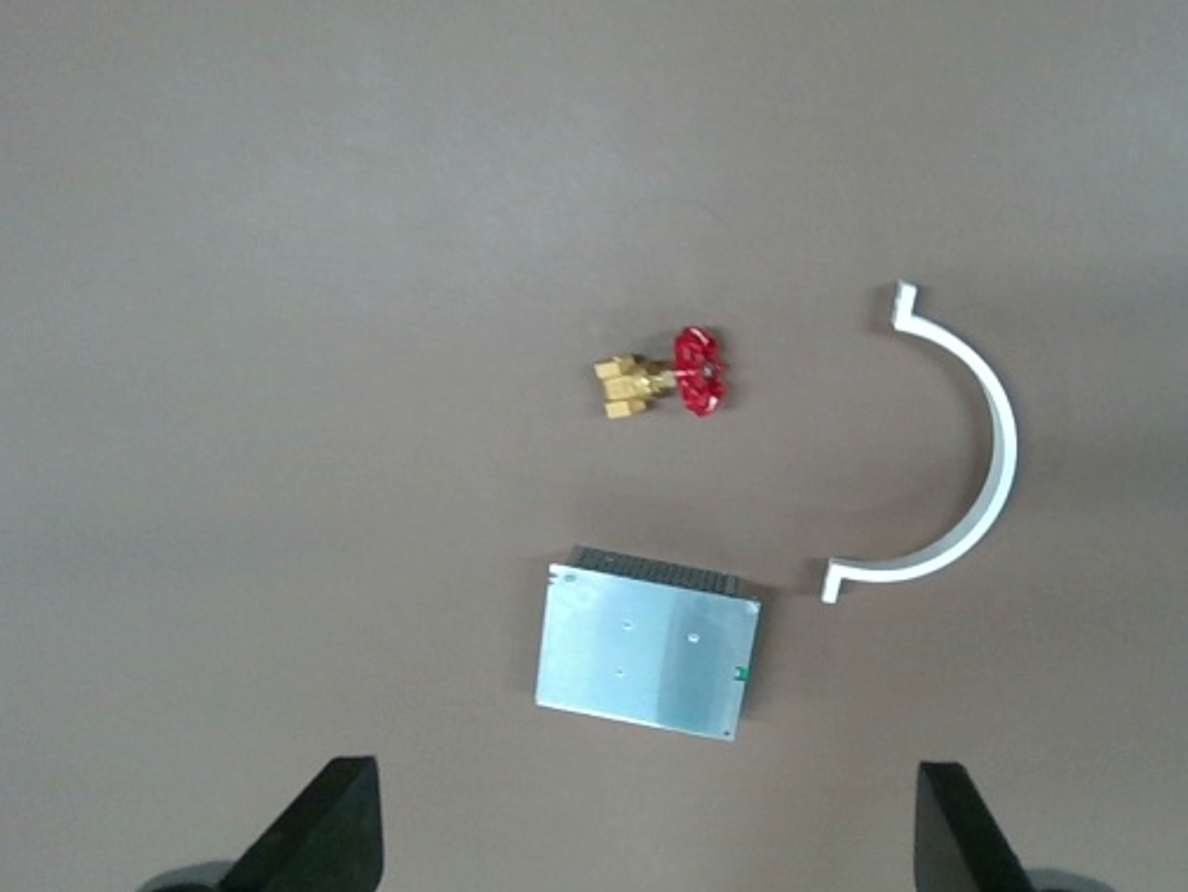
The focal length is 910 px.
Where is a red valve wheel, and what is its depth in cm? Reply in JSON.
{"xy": [693, 353], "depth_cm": 51.4}
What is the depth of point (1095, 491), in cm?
55.6
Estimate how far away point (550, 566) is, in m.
0.597
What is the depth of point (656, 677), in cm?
56.8
